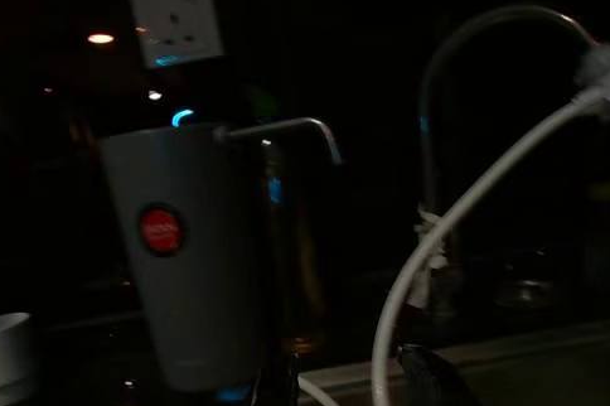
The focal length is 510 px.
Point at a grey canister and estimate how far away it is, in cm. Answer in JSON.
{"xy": [178, 183], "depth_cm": 42.8}
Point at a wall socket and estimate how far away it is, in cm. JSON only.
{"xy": [178, 32], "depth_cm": 53.1}
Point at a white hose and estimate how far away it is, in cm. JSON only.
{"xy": [590, 96], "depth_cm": 38.7}
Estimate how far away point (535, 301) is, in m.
0.509
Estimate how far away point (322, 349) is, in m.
0.533
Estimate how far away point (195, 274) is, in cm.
44.3
